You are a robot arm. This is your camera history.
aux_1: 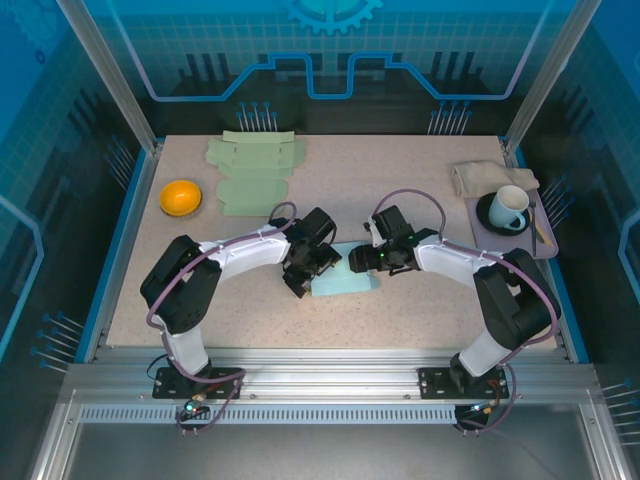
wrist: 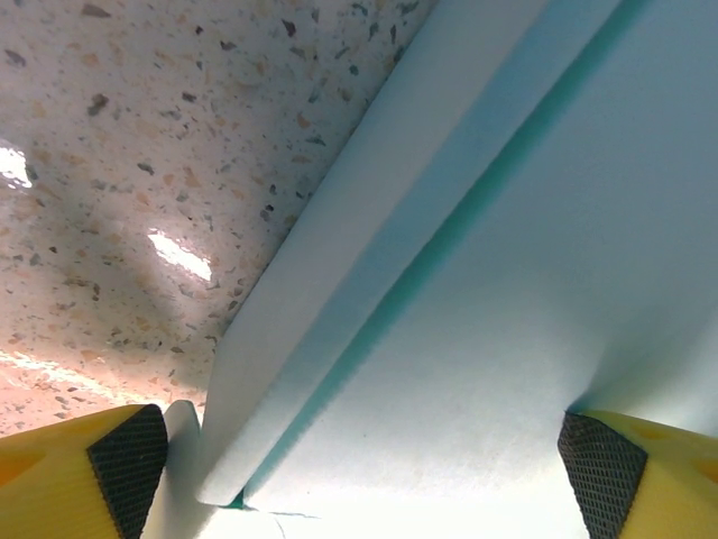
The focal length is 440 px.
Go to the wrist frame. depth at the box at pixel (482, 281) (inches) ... 2.6
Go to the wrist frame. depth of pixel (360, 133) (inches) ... 3.2
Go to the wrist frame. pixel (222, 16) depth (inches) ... 2.8
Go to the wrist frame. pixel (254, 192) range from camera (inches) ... 3.5
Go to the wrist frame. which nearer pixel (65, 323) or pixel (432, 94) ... pixel (432, 94)
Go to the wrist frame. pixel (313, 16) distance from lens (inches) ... 2.9
